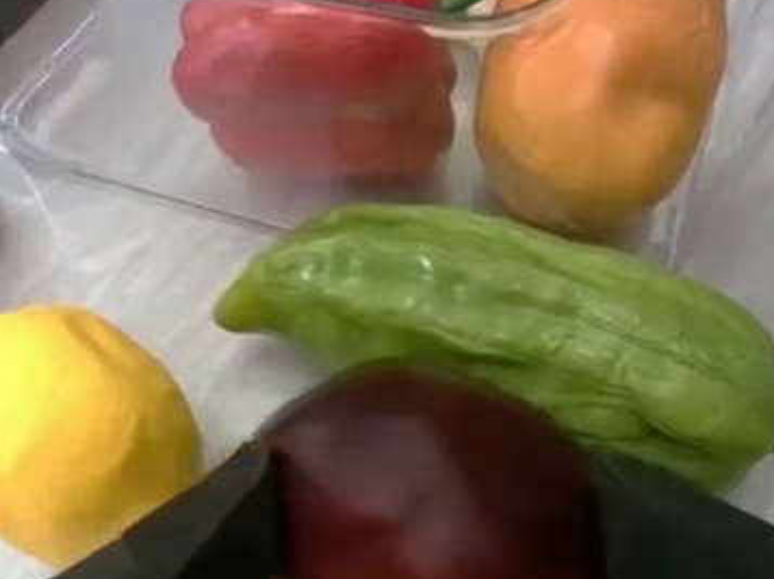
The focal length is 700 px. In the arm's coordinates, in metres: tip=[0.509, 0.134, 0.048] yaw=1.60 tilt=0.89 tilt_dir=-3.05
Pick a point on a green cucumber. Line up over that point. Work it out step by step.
Green cucumber: at (523, 332)
Going straight down, the gripper lands at: (436, 487)
Error right in the image ≈ 0.017 m
Error up in the image ≈ 0.030 m
Image right, in the arm's axes = (cos(yaw), sin(yaw)) = (cos(1.60), sin(1.60)) = (-0.029, 1.000)
Image up, in the arm's axes = (-sin(yaw), cos(yaw)) = (-1.000, -0.029)
Move = error right * image right + error up * image up = 0.017 * (-0.029, 1.000) + 0.030 * (-1.000, -0.029) = (-0.030, 0.016) m
New position = tip + move = (0.509, 0.134) + (-0.030, 0.016) = (0.479, 0.150) m
Length of the move = sqrt((-0.030)^2 + 0.016^2) = 0.034 m
Lined up to begin with (within 0.02 m)? 0.034 >= 0.02, so no
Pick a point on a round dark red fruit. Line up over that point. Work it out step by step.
Round dark red fruit: at (434, 536)
Going straight down, the gripper lands at: (436, 487)
Error right in the image ≈ 0.000 m
Error up in the image ≈ -0.013 m
Image right, in the arm's axes = (cos(yaw), sin(yaw)) = (cos(1.60), sin(1.60)) = (-0.029, 1.000)
Image up, in the arm's axes = (-sin(yaw), cos(yaw)) = (-1.000, -0.029)
Move = error right * image right + error up * image up = 0.000 * (-0.029, 1.000) + (-0.013) * (-1.000, -0.029) = (0.013, 0.000) m
New position = tip + move = (0.509, 0.134) + (0.013, 0.000) = (0.522, 0.134) m
Length of the move = sqrt(0.013^2 + 0.000^2) = 0.013 m
Lined up to begin with (within 0.02 m)? 0.013 < 0.02, so yes
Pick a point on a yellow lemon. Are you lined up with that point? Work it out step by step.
Yellow lemon: at (61, 426)
Going straight down, the gripper lands at: (436, 487)
Error right in the image ≈ -0.066 m
Error up in the image ≈ 0.015 m
Image right, in the arm's axes = (cos(yaw), sin(yaw)) = (cos(1.60), sin(1.60)) = (-0.029, 1.000)
Image up, in the arm's axes = (-sin(yaw), cos(yaw)) = (-1.000, -0.029)
Move = error right * image right + error up * image up = -0.066 * (-0.029, 1.000) + 0.015 * (-1.000, -0.029) = (-0.013, -0.066) m
New position = tip + move = (0.509, 0.134) + (-0.013, -0.066) = (0.496, 0.068) m
Length of the move = sqrt((-0.013)^2 + (-0.066)^2) = 0.067 m
Lined up (within 0.02 m)? 0.067 >= 0.02, so no
